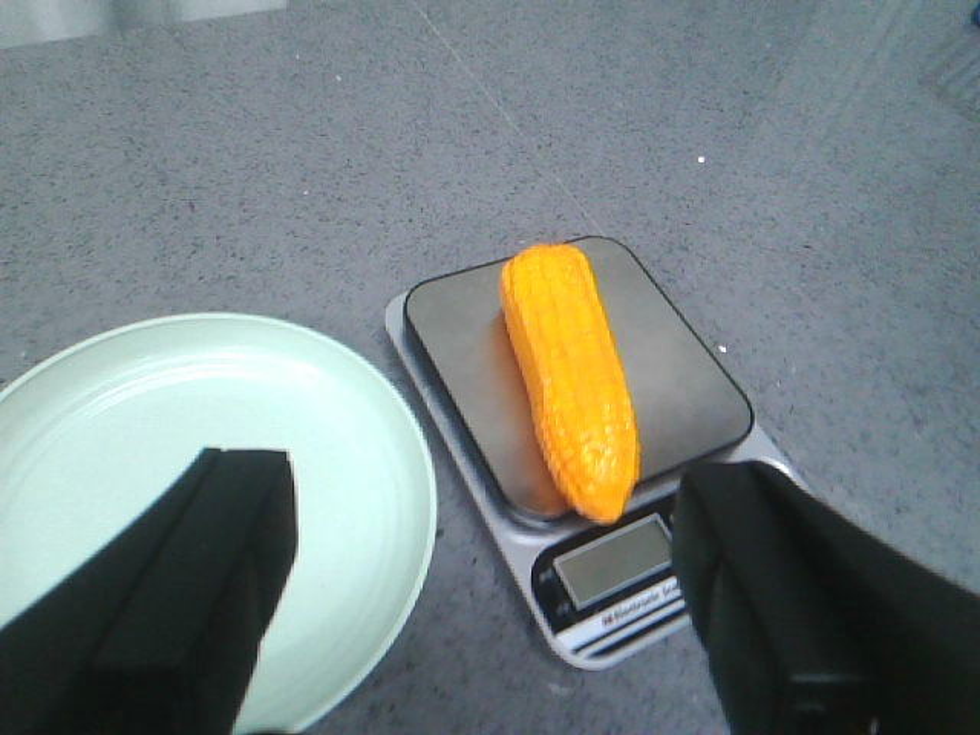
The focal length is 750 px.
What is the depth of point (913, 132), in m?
0.59
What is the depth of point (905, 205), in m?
0.53
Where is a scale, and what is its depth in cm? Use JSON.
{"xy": [601, 590], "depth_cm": 30.5}
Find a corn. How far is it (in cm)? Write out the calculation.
Pixel: (562, 340)
Edge pixels: (528, 396), (623, 370)
Span in the image = sqrt((623 - 528)**2 + (396 - 370)**2) = 98 px
True span ~ 4.2 cm
Distance = focal length * true span / span in the image = 750 * 4.2 / 98 = 32.1 cm
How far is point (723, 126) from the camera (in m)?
0.56
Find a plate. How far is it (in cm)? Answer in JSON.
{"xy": [103, 424], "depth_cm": 33.4}
